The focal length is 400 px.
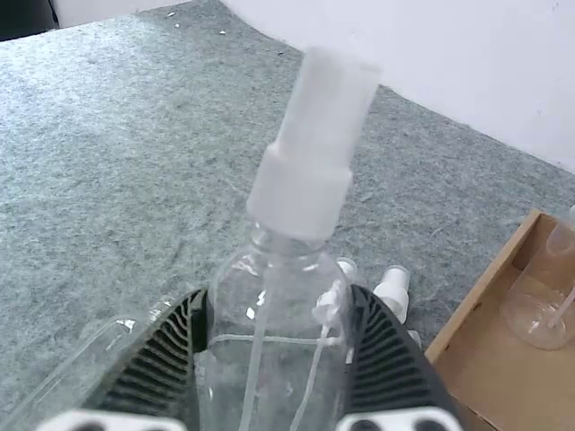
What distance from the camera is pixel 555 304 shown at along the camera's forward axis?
303 millimetres

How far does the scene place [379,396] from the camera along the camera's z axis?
0.286ft

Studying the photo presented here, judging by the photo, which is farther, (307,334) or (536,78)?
(536,78)

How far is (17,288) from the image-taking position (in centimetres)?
27.5

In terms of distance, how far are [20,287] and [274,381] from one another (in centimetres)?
23.5

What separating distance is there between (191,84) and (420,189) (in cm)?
28.0

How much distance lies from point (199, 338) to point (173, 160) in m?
0.278

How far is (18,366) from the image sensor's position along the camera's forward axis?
0.785ft

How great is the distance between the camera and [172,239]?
0.308 metres

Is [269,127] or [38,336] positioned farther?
[269,127]

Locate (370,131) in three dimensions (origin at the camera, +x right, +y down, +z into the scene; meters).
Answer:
(0.084, -0.094, 0.450)

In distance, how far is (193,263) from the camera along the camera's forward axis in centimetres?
29.3

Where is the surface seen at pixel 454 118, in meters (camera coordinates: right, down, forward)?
(0.193, -0.119, 0.494)

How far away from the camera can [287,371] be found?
0.405ft

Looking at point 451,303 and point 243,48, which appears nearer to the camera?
point 451,303

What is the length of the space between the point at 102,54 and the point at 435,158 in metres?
0.425

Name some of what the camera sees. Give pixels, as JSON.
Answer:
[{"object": "upright clear bottle", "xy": [270, 297]}]

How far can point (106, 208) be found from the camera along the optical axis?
1.072ft
